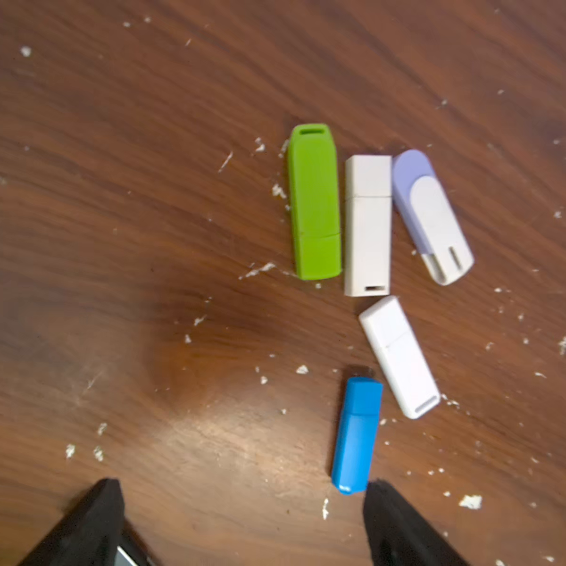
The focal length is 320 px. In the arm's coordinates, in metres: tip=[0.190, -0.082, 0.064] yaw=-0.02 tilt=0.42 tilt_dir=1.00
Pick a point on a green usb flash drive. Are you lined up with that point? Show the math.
Green usb flash drive: at (312, 173)
Spot straight below the gripper: (221, 407)
Gap right in the image ≈ 0.036 m
Gap up in the image ≈ 0.093 m
Image right, in the arm's axes = (cos(yaw), sin(yaw)) = (cos(-0.02), sin(-0.02)) = (1.000, -0.020)
Image up, in the arm's axes = (-sin(yaw), cos(yaw)) = (0.020, 1.000)
Move = gap right · image right + gap up · image up = 0.036 · (1.000, -0.020) + 0.093 · (0.020, 1.000) = (0.038, 0.092) m
Goal = tip + move = (0.190, -0.082) + (0.038, 0.092) = (0.228, 0.010) m
Length of the move = √(0.038² + 0.092²) = 0.100 m
Lined up (within 0.02 m)? 0.100 ≥ 0.02, so no
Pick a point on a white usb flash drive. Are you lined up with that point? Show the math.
White usb flash drive: at (369, 170)
Spot straight below the gripper: (221, 407)
Gap right in the image ≈ 0.062 m
Gap up in the image ≈ 0.096 m
Image right, in the arm's axes = (cos(yaw), sin(yaw)) = (cos(-0.02), sin(-0.02)) = (1.000, -0.020)
Image up, in the arm's axes = (-sin(yaw), cos(yaw)) = (0.020, 1.000)
Move = gap right · image right + gap up · image up = 0.062 · (1.000, -0.020) + 0.096 · (0.020, 1.000) = (0.064, 0.095) m
Goal = tip + move = (0.190, -0.082) + (0.064, 0.095) = (0.254, 0.013) m
Length of the move = √(0.064² + 0.095²) = 0.115 m
Lined up (within 0.02 m)? 0.115 ≥ 0.02, so no
